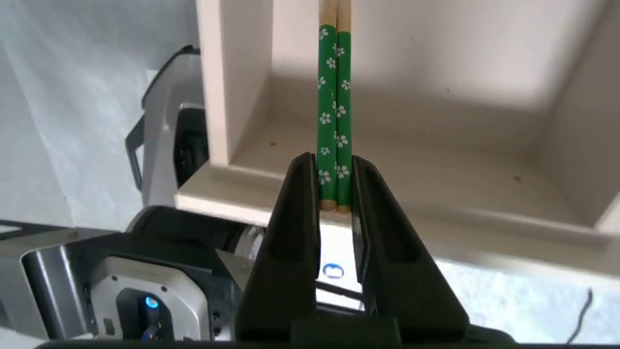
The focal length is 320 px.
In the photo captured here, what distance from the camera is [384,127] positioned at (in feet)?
1.30

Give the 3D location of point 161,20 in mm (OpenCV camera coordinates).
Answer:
(-346, -356, 737)

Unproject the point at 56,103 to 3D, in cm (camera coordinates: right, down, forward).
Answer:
(-74.5, -20.6, 92.8)

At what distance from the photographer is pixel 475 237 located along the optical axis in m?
0.25

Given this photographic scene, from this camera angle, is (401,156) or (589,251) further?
(401,156)

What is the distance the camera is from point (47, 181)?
1060 mm

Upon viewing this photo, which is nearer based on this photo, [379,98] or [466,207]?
[466,207]

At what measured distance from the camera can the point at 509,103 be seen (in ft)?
1.17

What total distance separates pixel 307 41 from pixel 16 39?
3.078ft

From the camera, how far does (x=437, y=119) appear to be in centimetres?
38.1

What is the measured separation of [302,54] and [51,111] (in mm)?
952

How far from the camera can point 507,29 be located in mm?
332

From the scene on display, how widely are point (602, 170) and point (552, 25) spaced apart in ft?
0.52

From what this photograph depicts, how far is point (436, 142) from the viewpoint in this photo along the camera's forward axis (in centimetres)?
38.3

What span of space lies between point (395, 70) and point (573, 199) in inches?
8.43

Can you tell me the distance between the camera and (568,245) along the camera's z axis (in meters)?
0.24

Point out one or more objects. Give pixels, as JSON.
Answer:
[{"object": "chopsticks", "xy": [333, 87]}]

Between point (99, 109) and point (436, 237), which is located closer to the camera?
point (436, 237)
